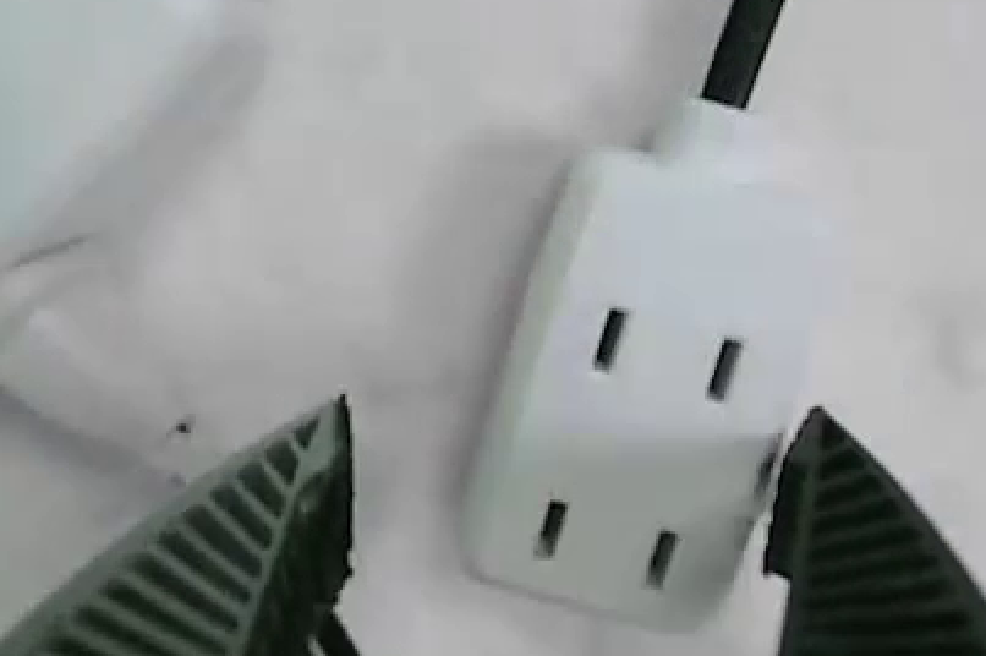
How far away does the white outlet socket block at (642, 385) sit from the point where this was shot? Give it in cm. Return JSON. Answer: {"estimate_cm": 12.0}
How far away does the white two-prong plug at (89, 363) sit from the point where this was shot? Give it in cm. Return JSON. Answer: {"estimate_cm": 11.8}
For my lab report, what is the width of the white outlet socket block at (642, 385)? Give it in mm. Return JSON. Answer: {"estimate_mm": 31}
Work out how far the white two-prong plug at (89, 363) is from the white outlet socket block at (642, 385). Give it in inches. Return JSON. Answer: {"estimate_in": 2.3}
